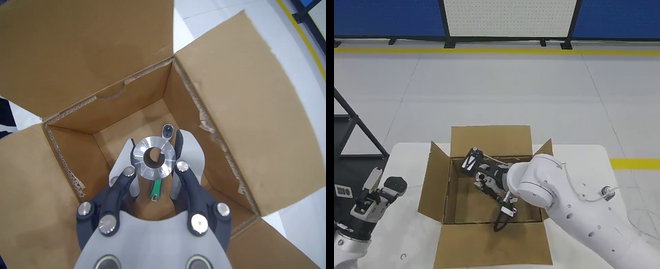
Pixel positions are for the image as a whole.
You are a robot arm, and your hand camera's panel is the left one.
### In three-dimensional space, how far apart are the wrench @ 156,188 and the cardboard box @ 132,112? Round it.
21 centimetres

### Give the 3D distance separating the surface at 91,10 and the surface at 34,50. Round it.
6 centimetres

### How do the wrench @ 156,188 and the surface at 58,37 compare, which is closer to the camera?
the surface at 58,37

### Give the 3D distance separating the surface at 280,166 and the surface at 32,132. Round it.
37 centimetres

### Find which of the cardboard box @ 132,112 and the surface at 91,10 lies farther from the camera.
the cardboard box @ 132,112

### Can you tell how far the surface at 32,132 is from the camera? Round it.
16 centimetres

